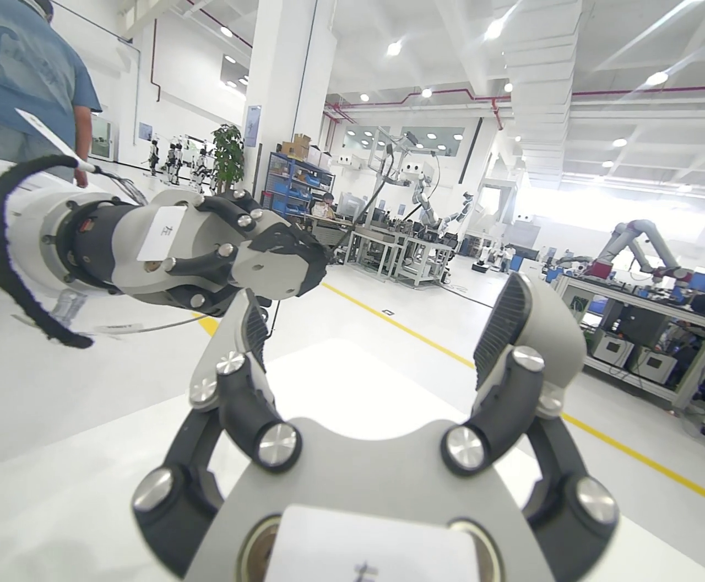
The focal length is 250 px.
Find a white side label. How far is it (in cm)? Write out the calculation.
Location: (160, 234)
Edge pixels: (150, 261), (172, 206)
Span in pixels = √((172 − 150)² + (261 − 206)²) = 59 px
Physical span ≈ 3.8 cm
Distance from the camera = focal length × physical span ÷ span in pixels = 250 × 3.8 ÷ 59 = 16.1 cm
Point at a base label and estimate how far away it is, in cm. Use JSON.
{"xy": [363, 542], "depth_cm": 4.2}
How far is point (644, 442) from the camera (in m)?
1.573
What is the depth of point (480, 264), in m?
6.133
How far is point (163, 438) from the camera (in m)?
0.312
